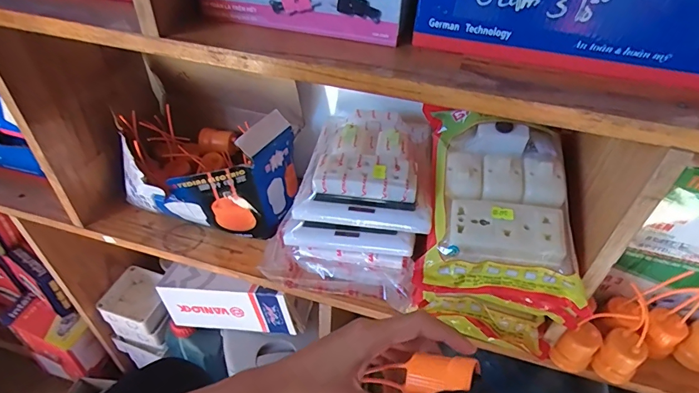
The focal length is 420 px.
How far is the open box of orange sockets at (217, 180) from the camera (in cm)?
56.6
